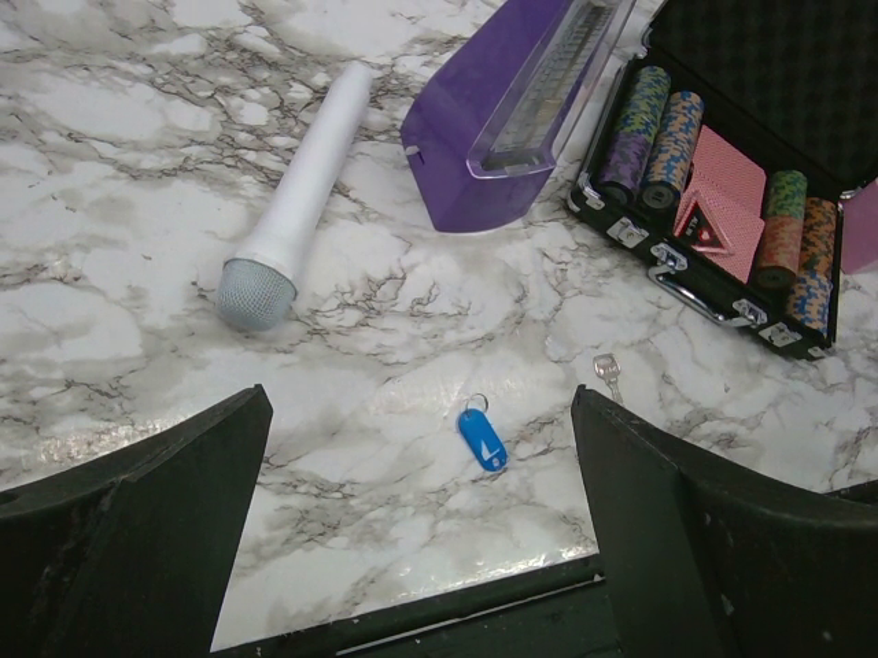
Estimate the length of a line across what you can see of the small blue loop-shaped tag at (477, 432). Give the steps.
True size ≈ 5.0 cm
Endpoints: (464, 410), (501, 470)
Apparent size = √((501 − 464)² + (470 − 410)²) = 70 px
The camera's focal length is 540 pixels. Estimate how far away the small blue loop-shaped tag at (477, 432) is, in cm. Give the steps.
Depth = focal length × true size / apparent size = 540 × 5.0 / 70 = 38.6 cm
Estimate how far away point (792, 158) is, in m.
0.58
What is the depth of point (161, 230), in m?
0.35
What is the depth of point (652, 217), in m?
0.50
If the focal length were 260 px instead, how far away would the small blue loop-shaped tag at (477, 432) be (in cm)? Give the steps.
Depth = focal length × true size / apparent size = 260 × 5.0 / 70 = 18.6 cm
